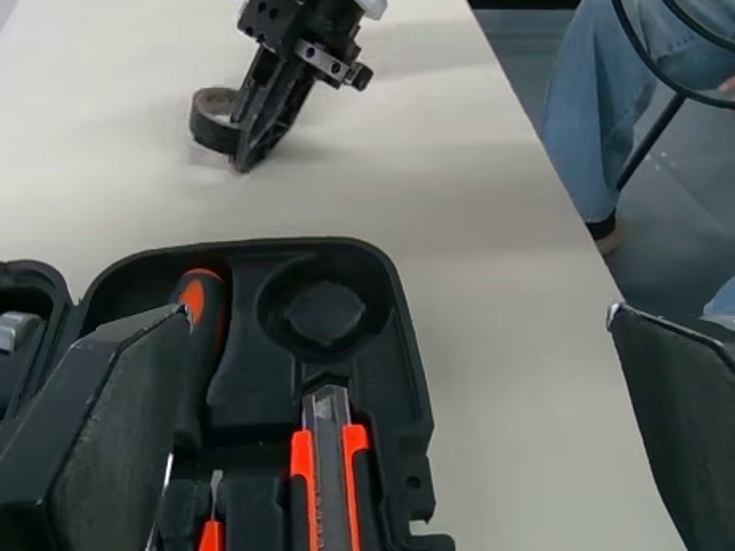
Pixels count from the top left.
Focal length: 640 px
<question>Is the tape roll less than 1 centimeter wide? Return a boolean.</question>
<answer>false</answer>
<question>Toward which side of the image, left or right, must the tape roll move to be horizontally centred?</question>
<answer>right</answer>
